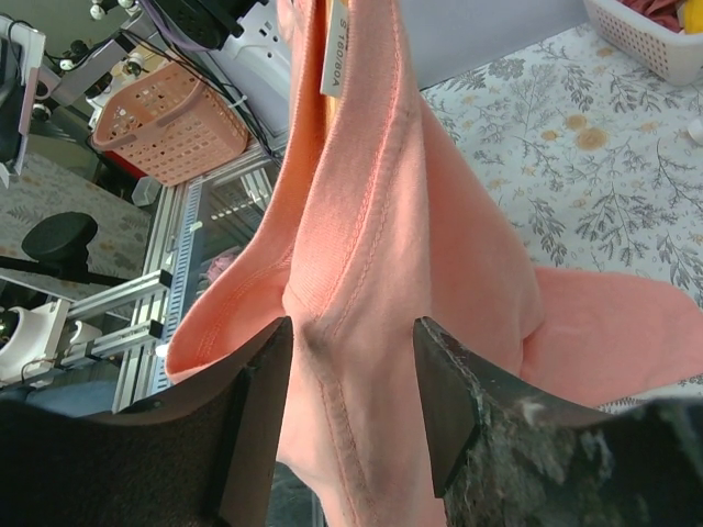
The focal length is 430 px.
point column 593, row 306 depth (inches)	18.9
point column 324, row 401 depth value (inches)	6.2
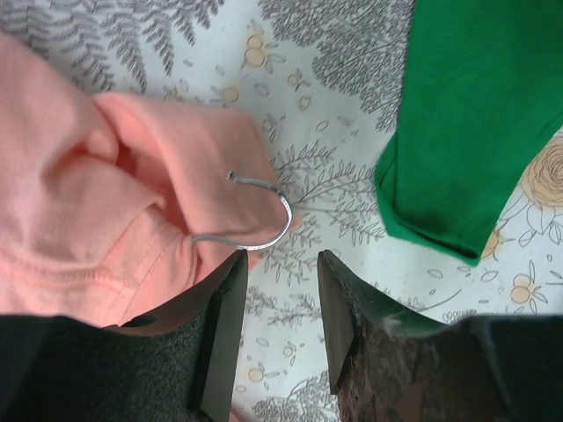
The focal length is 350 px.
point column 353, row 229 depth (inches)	7.8
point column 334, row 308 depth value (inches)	4.1
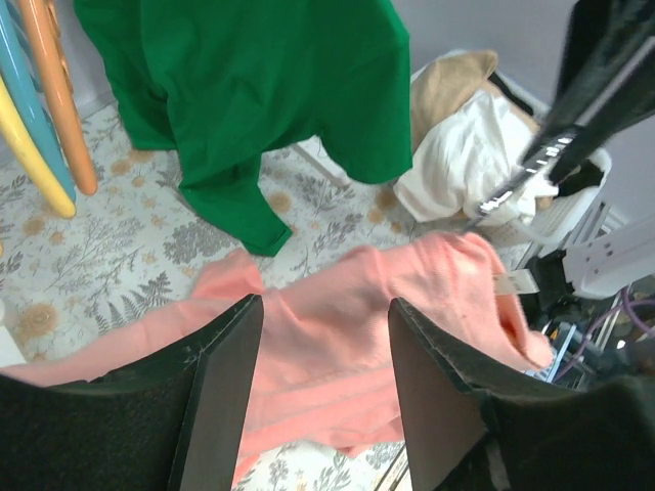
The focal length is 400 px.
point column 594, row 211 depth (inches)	29.8
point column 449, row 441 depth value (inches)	3.0
